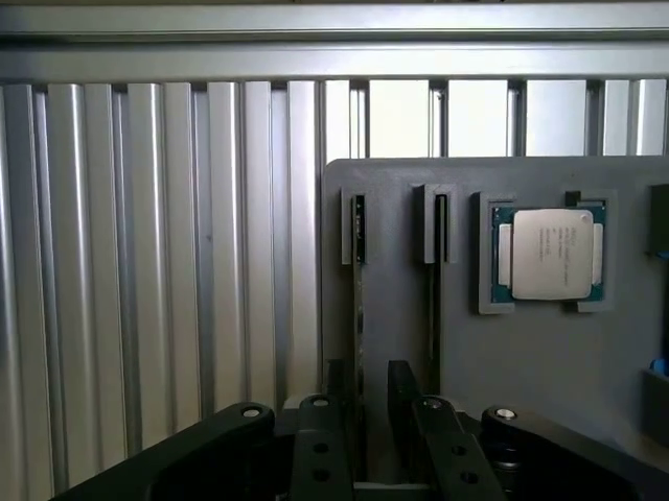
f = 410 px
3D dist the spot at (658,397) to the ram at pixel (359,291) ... 15.5 cm
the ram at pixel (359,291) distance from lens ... 19.0 cm
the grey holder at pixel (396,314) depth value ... 20.4 cm
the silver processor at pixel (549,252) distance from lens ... 18.9 cm
